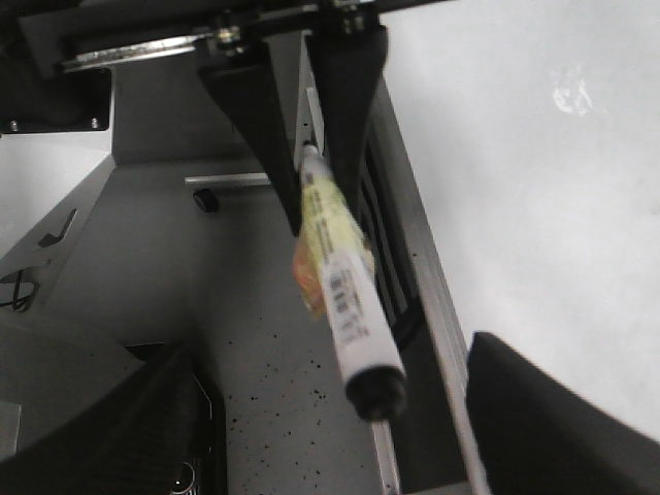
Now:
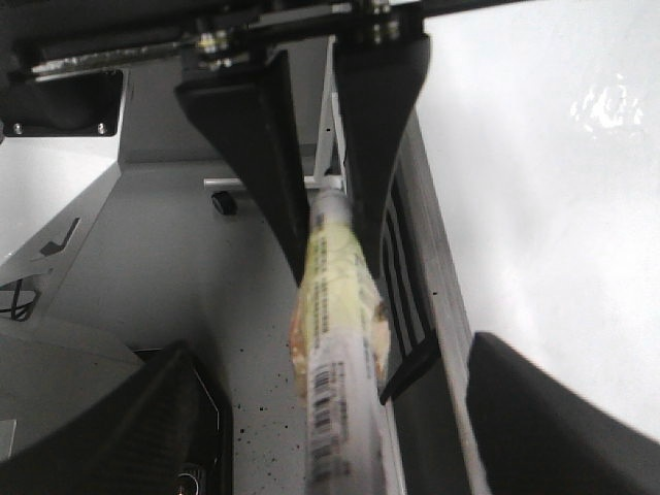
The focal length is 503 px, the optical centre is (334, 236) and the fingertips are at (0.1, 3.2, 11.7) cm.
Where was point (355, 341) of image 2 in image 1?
[355, 256]
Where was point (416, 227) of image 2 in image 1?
[394, 197]
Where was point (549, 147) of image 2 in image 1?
[507, 123]
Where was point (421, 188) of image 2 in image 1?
[397, 160]
